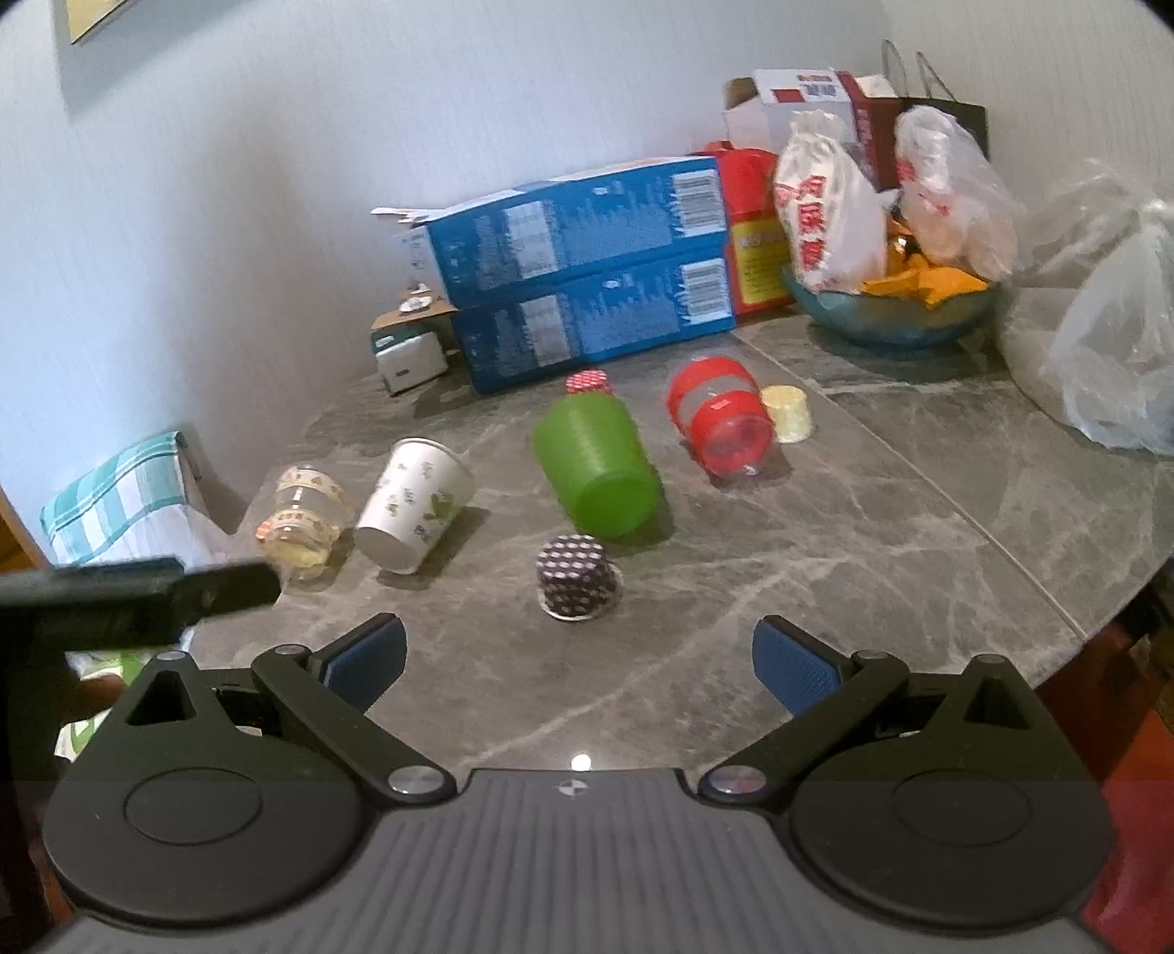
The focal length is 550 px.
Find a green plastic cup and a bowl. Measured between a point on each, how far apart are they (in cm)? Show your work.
Green plastic cup: at (588, 448), depth: about 33.3 cm
Bowl: at (866, 319), depth: about 42.0 cm
Difference across the image: about 27.8 cm
Depth difference = 42.0 - 33.3 = 8.7 cm
Distance = sqrt(difference across the image^2 + depth difference^2) = sqrt(27.8^2 + 8.7^2) = 29.1 cm
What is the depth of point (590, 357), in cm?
58.4
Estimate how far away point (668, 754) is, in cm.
22.0
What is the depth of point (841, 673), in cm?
8.8
